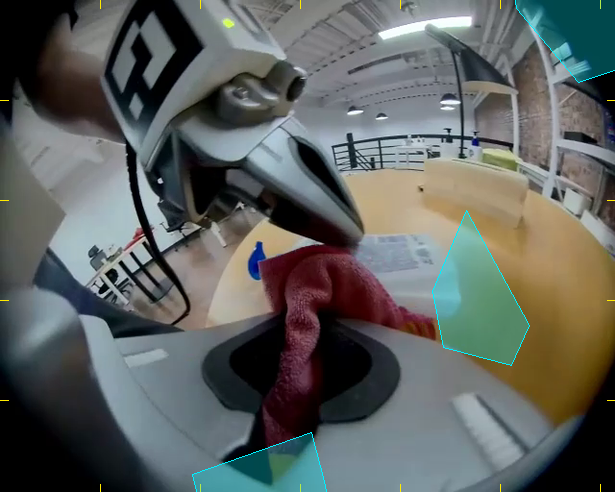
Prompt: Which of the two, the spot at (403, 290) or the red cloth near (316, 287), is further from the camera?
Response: Probably the spot at (403, 290).

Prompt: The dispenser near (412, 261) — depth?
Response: That's 15.2 cm.

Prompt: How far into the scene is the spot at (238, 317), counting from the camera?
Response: It's about 15.2 cm away.

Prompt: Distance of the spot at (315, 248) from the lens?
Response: The spot at (315, 248) sits about 9.5 cm away.

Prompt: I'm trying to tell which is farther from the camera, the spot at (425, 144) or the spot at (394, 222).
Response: The spot at (425, 144) sits farther back.

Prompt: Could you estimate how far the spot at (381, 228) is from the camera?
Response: That's 22.9 cm.

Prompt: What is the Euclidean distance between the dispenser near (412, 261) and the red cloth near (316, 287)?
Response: ~13.4 cm

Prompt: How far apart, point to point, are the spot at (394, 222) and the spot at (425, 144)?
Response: The distance is about 281.5 cm.

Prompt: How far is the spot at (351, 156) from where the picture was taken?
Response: It's 366.3 cm away.

